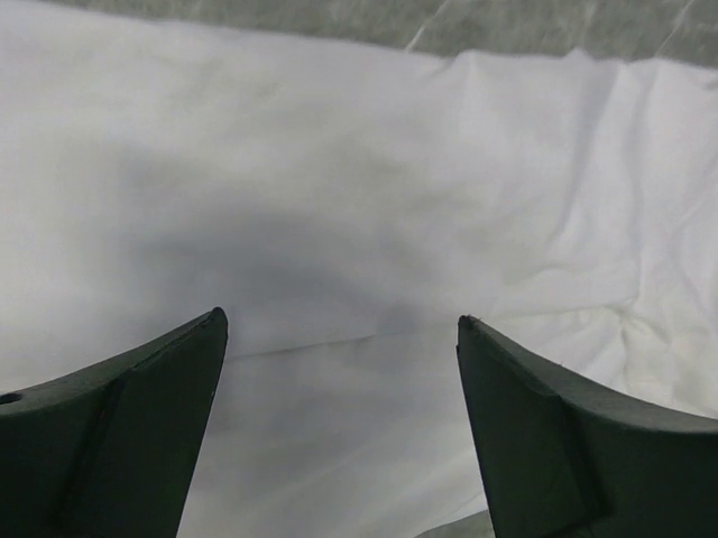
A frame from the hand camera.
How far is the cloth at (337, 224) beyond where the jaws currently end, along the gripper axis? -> 48 millimeters
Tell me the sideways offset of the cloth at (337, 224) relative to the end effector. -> left: 3 millimeters
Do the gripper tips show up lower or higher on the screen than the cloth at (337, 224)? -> lower
